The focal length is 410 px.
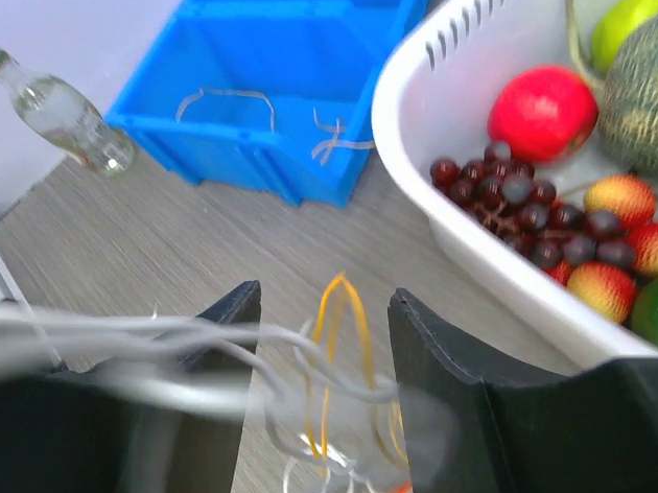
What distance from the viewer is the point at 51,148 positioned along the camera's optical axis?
603mm

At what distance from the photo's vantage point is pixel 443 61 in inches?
10.93

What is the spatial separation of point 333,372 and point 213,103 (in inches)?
13.70

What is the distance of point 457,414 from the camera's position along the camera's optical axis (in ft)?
0.227

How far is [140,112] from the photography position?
1.353ft

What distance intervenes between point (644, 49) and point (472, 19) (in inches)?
4.35

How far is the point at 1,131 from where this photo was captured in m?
0.566

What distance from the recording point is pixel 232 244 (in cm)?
42.4

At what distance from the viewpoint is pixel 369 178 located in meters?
0.409

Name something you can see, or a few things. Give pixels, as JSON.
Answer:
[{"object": "small clear bottle", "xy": [63, 111]}]

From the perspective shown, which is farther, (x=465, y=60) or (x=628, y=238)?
(x=465, y=60)

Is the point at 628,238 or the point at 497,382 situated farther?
the point at 628,238

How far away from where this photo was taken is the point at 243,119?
49.2cm

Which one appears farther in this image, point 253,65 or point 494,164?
point 253,65

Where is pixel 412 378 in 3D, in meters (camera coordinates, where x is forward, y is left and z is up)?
(0.106, -0.022, -0.034)

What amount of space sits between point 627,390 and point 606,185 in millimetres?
280

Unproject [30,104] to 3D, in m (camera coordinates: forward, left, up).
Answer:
(0.419, 0.308, 0.146)

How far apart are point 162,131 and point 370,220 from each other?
206 millimetres
